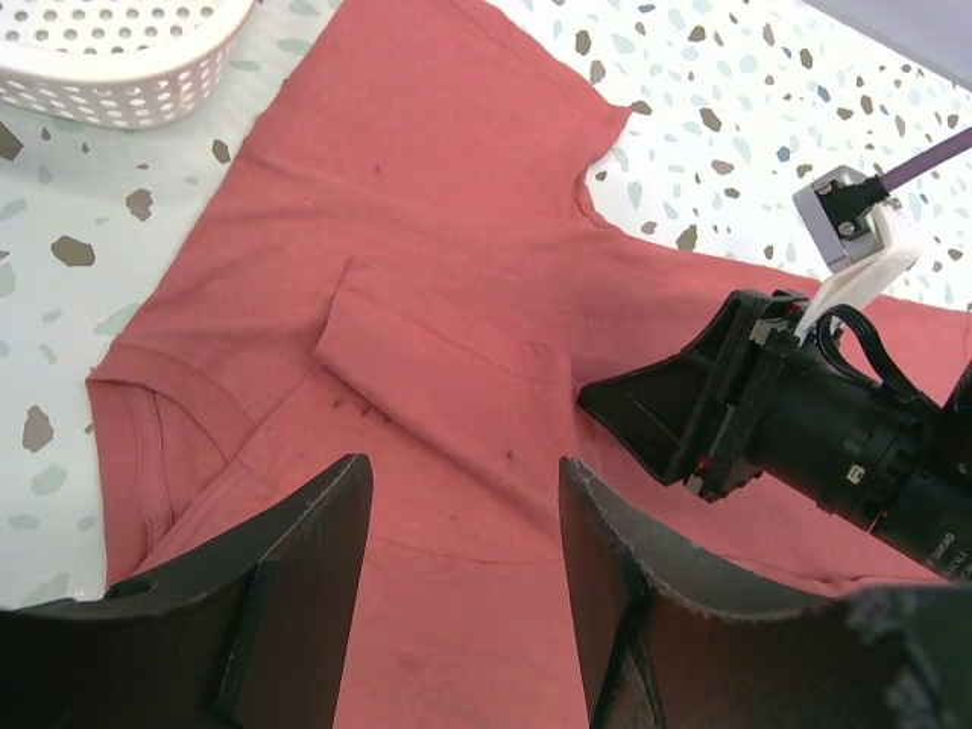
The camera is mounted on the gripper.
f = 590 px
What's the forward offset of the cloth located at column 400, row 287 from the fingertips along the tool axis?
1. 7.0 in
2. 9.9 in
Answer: 1
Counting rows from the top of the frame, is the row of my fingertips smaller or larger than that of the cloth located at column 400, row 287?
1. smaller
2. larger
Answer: 2
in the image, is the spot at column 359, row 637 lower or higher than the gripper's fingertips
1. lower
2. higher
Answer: 1
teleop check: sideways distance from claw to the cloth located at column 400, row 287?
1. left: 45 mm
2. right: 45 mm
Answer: 1
